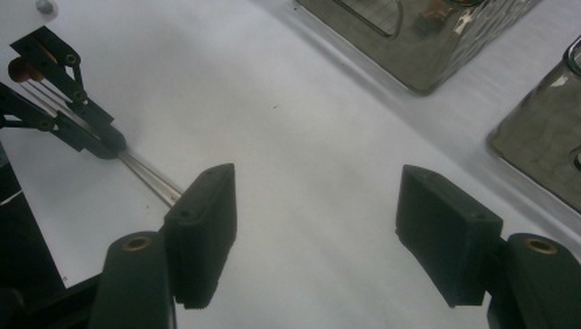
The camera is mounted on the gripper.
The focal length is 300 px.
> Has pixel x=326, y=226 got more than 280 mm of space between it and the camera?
no
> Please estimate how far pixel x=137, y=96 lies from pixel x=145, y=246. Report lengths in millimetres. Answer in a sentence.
The distance separating pixel x=137, y=96 and pixel x=145, y=246 is roughly 216 mm.
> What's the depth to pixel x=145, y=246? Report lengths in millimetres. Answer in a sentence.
The range from the camera to pixel x=145, y=246 is 66 mm.
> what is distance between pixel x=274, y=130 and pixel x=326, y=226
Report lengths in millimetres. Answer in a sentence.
Taking depth into account, pixel x=274, y=130 and pixel x=326, y=226 are 78 mm apart.
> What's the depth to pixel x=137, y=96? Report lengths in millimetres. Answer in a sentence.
The z-distance from the camera to pixel x=137, y=96 is 245 mm.
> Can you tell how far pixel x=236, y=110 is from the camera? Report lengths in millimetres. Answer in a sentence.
The image puts pixel x=236, y=110 at a depth of 228 mm.
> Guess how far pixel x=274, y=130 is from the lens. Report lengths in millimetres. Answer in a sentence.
The estimated depth of pixel x=274, y=130 from the camera is 217 mm.
